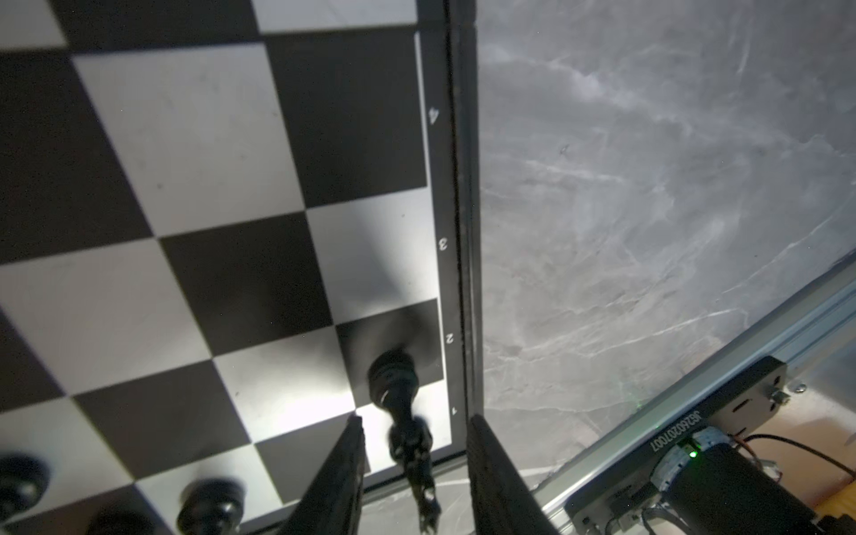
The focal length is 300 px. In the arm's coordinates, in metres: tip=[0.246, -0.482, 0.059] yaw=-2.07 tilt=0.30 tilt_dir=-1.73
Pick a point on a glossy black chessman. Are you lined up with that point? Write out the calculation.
Glossy black chessman: at (212, 511)
Where the gripper would land: (414, 435)
Offset right in the image ≈ -0.067 m
Offset up in the image ≈ -0.028 m
Image right, in the arm's axes = (cos(yaw), sin(yaw)) = (cos(-2.07), sin(-2.07)) = (-0.479, -0.878)
Image up, in the arm's axes = (-sin(yaw), cos(yaw)) = (0.878, -0.479)
Move = offset right × image right + offset up × image up = -0.067 × (-0.479, -0.878) + (-0.028) × (0.878, -0.479) = (0.008, 0.072) m
Goal = tip + move = (0.246, -0.482) + (0.008, 0.072) = (0.254, -0.410) m
Length of the move = √(0.008² + 0.072²) = 0.072 m
Lined up (within 0.02 m)? 0.072 ≥ 0.02, so no
